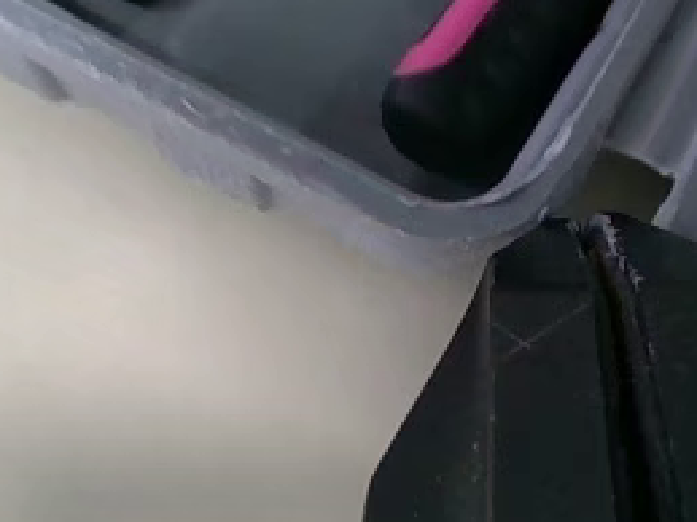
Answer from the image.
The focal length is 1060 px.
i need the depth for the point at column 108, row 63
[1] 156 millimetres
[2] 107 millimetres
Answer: [2]
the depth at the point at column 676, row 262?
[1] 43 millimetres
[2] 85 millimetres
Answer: [2]
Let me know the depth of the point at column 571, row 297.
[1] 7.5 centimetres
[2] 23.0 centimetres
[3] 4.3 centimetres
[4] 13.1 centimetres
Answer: [1]
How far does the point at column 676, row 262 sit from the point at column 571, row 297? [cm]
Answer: 1.4 centimetres
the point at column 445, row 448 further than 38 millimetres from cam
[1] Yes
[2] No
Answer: [1]
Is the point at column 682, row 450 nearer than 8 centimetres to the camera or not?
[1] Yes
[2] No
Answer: [1]
